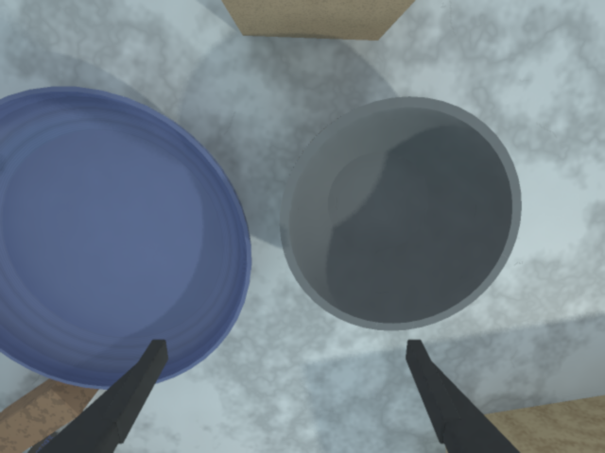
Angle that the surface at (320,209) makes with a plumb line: 47°
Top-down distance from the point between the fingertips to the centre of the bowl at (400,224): 0.055 meters
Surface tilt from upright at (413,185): 90°
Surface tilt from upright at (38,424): 90°
